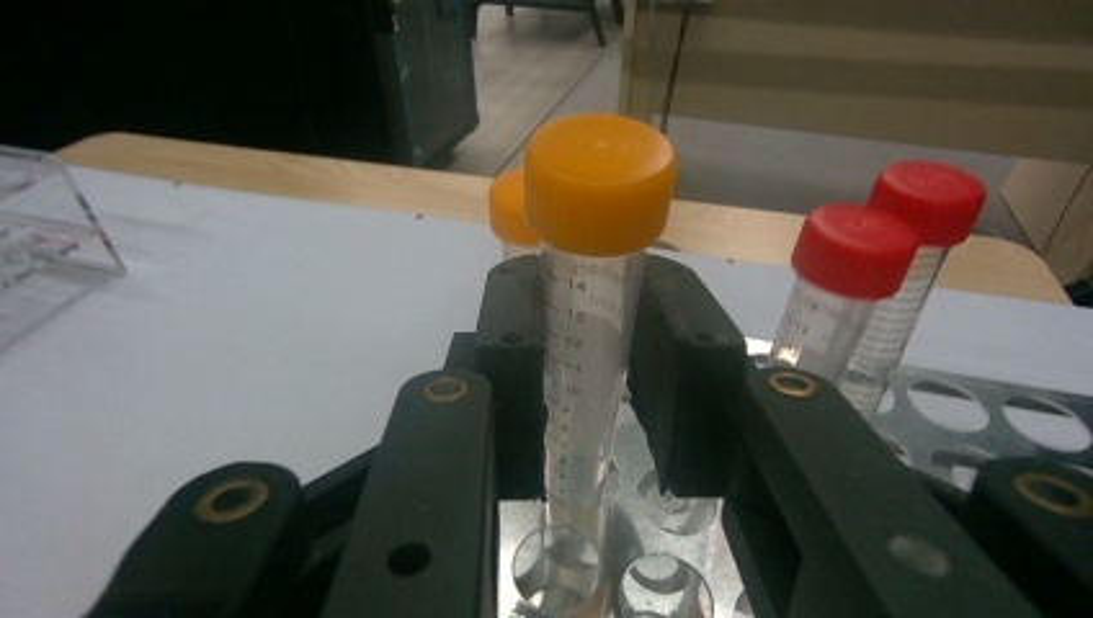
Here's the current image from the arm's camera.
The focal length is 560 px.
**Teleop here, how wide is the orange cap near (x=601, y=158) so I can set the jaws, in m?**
About 0.019 m.

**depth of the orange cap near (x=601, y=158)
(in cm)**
Around 7.1 cm.

